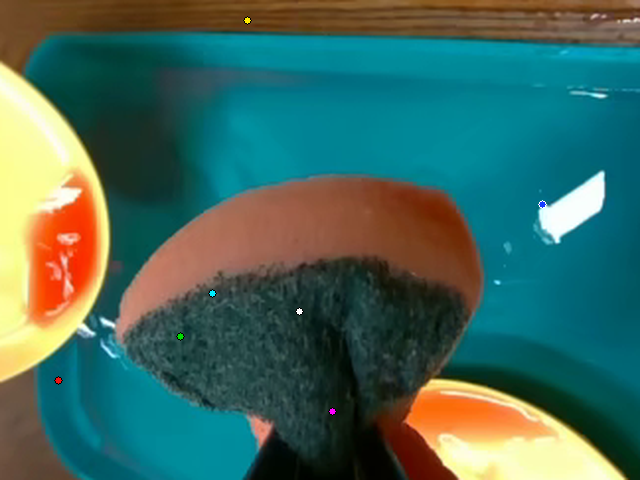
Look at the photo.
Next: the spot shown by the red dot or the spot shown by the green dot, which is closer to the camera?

The spot shown by the green dot

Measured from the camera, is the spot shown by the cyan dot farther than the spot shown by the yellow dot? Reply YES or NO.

NO

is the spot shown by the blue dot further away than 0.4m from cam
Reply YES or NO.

NO

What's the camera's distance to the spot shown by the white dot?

0.080m

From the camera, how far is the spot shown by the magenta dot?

0.082m

